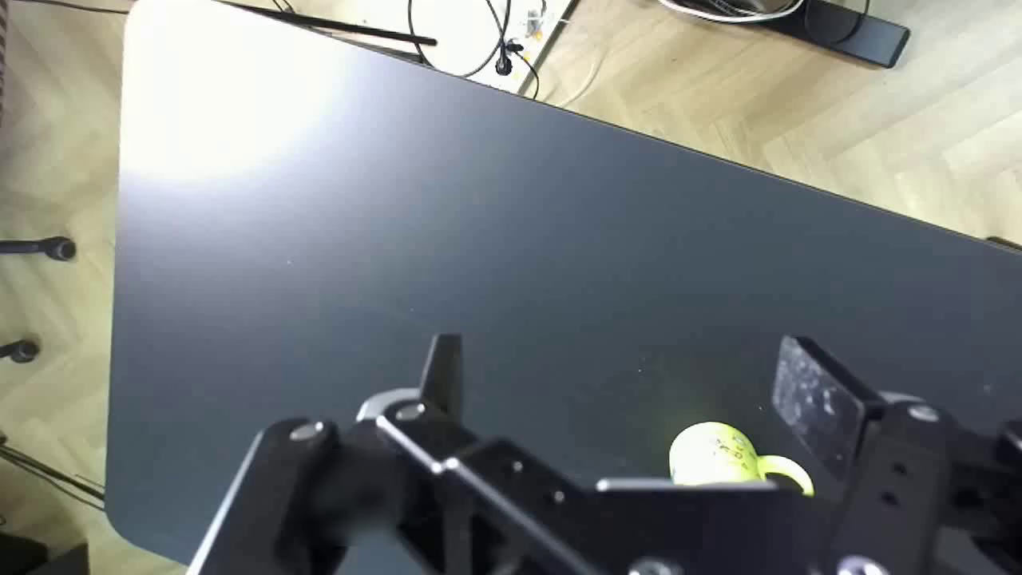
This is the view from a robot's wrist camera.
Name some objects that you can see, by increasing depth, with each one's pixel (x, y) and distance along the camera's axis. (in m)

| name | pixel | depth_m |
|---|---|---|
| yellow mug | [706, 453] | 0.542 |
| black metal stand base | [878, 41] | 1.101 |
| black metal stand base | [63, 248] | 1.583 |
| black metal stand base | [21, 350] | 1.732 |

